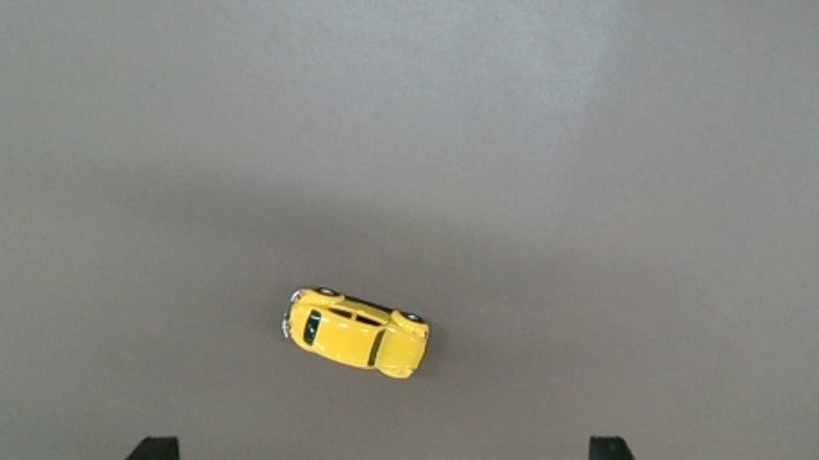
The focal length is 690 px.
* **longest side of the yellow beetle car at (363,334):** 10.8 cm.
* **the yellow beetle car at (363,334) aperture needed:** 4.8 cm.
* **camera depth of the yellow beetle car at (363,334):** 50.5 cm.
